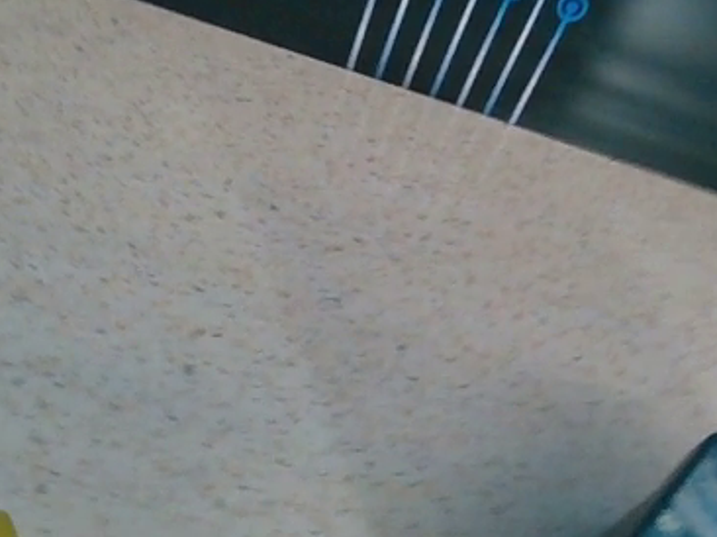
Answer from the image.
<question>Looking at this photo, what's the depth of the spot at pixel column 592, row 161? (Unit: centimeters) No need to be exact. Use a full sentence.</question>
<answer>The z-distance from the camera to the spot at pixel column 592, row 161 is 49 centimeters.</answer>
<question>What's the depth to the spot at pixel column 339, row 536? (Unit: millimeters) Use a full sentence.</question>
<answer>Along the camera's viewing axis, the spot at pixel column 339, row 536 is 278 millimeters out.</answer>
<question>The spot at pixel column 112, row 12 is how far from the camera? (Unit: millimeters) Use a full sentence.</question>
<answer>The distance from the camera to the spot at pixel column 112, row 12 is 449 millimeters.</answer>
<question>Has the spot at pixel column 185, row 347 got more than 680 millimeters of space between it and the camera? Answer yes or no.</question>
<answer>no</answer>
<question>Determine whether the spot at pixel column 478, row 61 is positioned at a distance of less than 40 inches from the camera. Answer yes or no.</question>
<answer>yes</answer>
